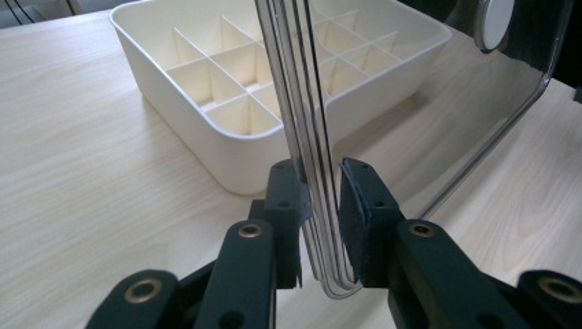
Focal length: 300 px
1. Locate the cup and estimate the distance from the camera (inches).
Not in the image
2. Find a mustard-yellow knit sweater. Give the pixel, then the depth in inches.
Not in frame
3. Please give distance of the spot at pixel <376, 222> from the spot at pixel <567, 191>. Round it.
13 inches
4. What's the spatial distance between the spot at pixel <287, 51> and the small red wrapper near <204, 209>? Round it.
Not visible
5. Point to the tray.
<206, 67>
